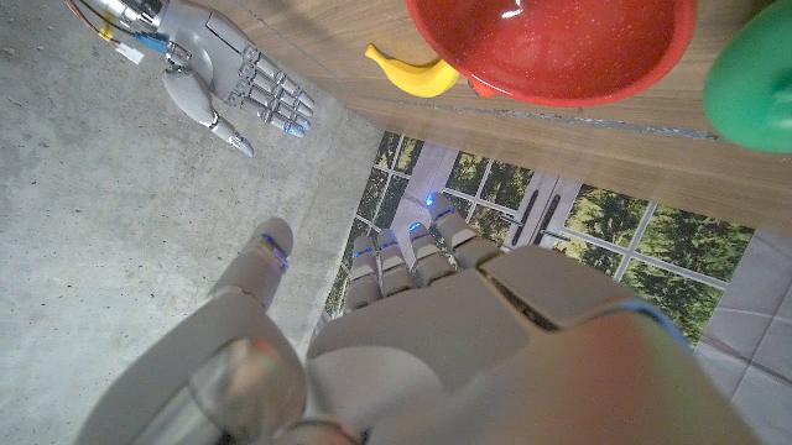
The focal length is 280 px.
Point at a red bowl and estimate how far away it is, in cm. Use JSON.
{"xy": [551, 51], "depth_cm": 21.5}
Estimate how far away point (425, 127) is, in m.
0.73
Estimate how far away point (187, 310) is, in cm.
86.4
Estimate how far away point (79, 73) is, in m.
0.58
